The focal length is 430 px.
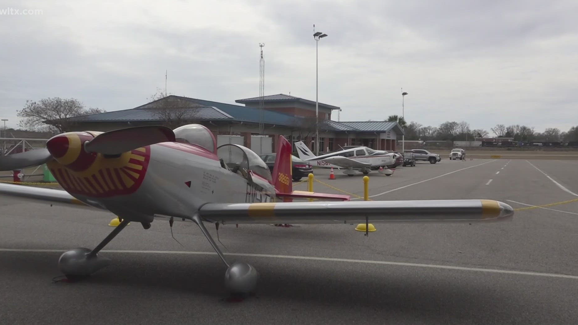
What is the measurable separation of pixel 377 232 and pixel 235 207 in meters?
4.23

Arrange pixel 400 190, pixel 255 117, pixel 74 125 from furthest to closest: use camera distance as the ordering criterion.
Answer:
pixel 255 117 > pixel 74 125 > pixel 400 190

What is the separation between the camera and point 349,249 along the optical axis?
6.87 meters

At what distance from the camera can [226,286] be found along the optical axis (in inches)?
174

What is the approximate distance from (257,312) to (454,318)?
73.1 inches

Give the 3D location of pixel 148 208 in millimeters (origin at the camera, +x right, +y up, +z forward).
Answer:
(-1497, -492, 4540)

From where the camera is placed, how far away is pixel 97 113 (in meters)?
36.0

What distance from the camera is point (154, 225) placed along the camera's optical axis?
8.79 metres

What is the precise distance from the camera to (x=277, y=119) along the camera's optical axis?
41.1 meters

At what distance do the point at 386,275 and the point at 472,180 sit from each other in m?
19.4

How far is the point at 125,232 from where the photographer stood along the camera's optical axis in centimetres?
806

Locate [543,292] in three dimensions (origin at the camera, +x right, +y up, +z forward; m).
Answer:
(2.83, -1.44, 4.76)

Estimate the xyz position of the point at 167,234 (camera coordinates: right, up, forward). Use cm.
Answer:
(-228, -135, 796)

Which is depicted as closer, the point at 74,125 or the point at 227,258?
the point at 227,258

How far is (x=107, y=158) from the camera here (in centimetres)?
399

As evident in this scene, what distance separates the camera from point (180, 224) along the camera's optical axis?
9.05m

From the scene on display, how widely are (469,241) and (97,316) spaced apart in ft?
20.0

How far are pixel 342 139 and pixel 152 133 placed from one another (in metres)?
50.8

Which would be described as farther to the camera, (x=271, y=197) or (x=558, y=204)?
(x=558, y=204)

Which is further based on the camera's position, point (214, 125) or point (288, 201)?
point (214, 125)

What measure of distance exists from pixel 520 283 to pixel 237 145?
13.1 ft

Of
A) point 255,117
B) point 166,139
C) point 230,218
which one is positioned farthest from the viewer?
point 255,117

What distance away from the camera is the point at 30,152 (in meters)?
4.19
